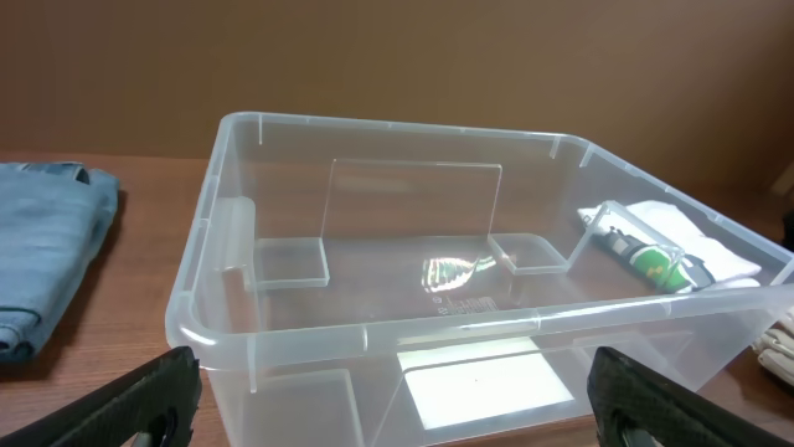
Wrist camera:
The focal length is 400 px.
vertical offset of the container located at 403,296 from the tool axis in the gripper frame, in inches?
It's 6.1 in down in the gripper's frame.

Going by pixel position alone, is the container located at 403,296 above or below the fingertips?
The container located at 403,296 appears above the fingertips in the image.

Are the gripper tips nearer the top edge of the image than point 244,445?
Yes.

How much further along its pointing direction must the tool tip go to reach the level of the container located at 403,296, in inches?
9.5 in in the pointing direction.

